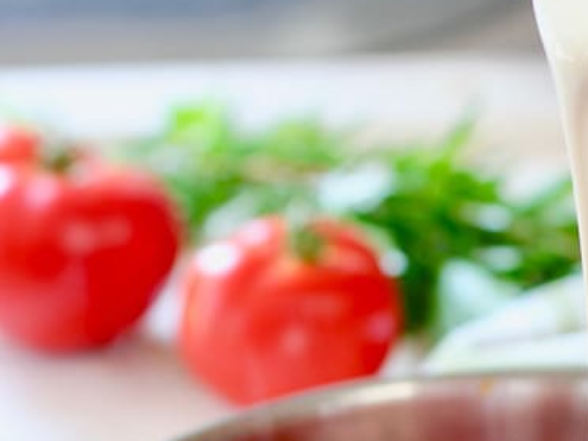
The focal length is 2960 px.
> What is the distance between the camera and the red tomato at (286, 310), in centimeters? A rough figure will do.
The camera is 101 centimetres from the red tomato at (286, 310).
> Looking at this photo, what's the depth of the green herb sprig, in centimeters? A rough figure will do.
Estimated at 109 centimetres.
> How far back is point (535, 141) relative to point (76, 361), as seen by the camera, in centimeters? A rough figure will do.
Something like 18 centimetres.
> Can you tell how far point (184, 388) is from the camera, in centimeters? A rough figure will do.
The depth is 105 centimetres.
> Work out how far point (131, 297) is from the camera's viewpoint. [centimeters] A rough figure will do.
About 107 centimetres.
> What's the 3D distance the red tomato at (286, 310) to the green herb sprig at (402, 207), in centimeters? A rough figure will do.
~10 centimetres
